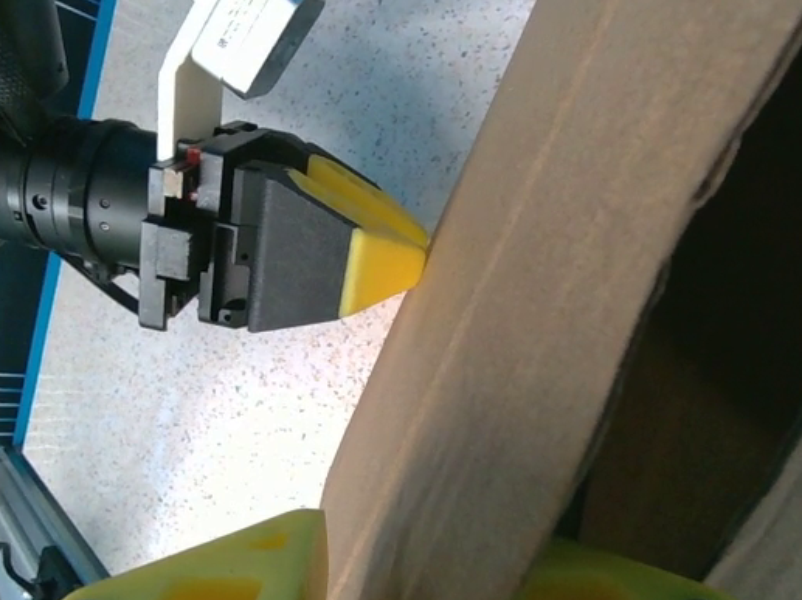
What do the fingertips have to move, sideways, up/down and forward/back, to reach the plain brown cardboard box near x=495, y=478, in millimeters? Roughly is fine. Right: 11 mm, up: 28 mm, back: 18 mm
